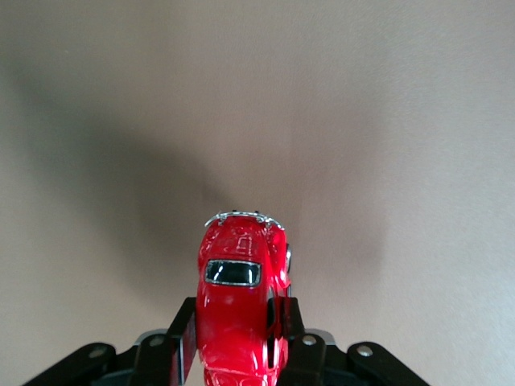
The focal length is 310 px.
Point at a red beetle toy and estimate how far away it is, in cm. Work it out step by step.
Location: (244, 255)
Edge pixels: (196, 298), (280, 298)
Apparent size = 280 - 196 = 84 px
True size ≈ 3.8 cm
Distance = focal length × true size / apparent size = 310 × 3.8 / 84 = 14.0 cm
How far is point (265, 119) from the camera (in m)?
0.163
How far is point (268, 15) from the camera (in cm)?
15.0
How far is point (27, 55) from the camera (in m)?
0.184
